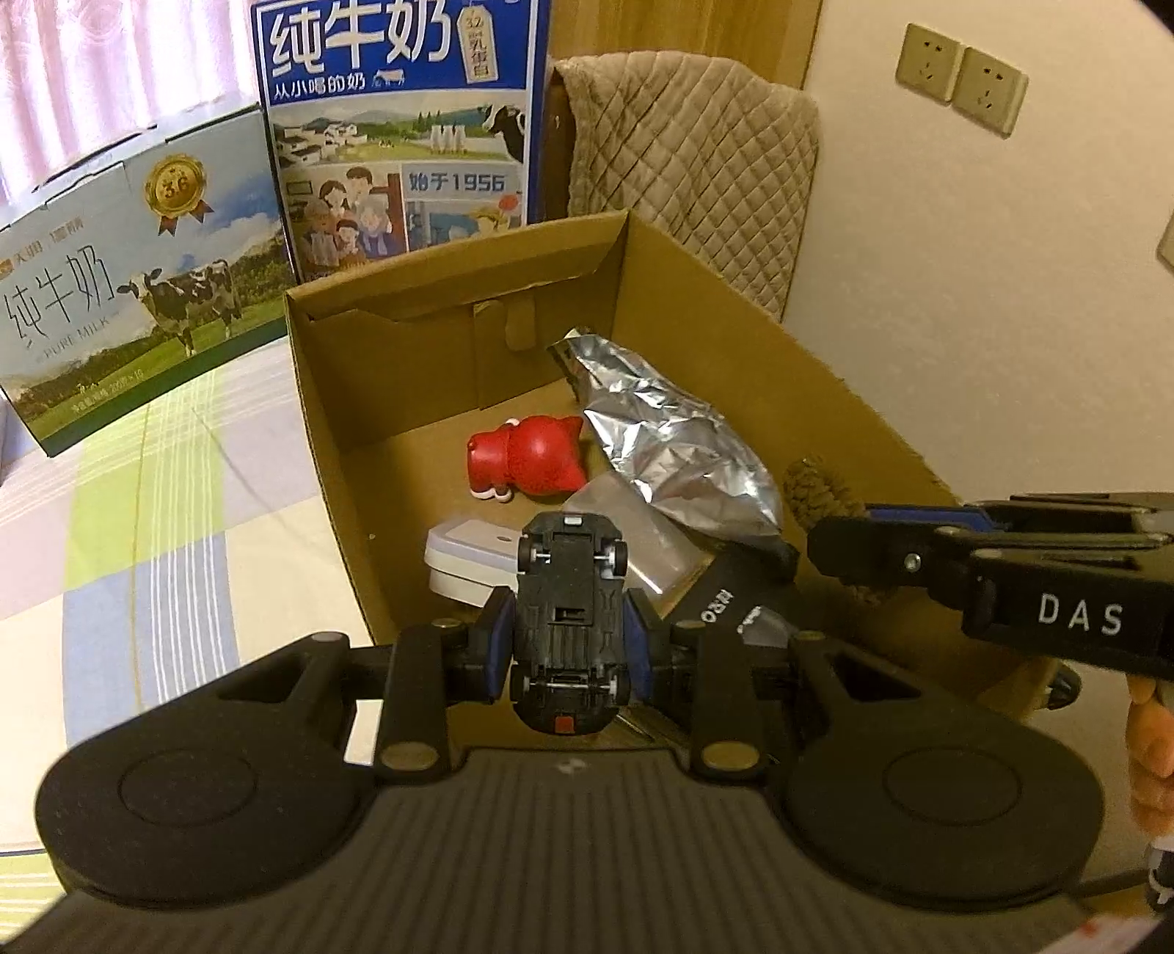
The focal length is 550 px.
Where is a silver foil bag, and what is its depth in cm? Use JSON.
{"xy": [662, 439], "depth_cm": 29.3}
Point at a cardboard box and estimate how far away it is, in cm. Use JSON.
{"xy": [417, 352], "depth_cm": 31.0}
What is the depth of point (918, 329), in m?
0.611
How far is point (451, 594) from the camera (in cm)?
24.4
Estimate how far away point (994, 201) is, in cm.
43.4
